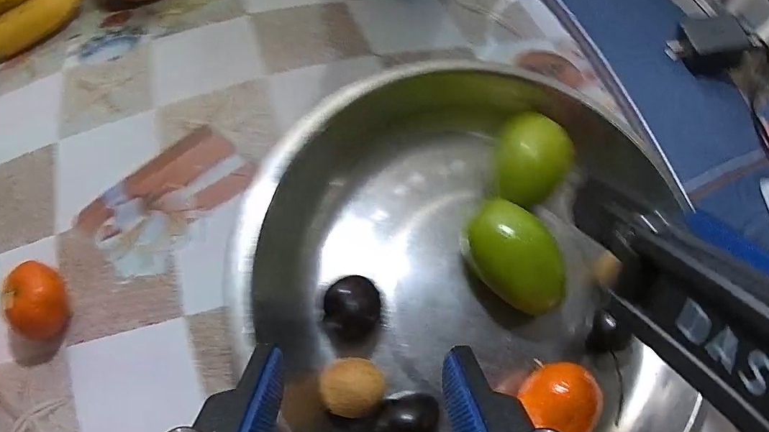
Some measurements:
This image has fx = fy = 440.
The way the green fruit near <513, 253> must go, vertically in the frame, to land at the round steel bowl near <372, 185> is up.
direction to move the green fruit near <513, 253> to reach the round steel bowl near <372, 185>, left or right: left
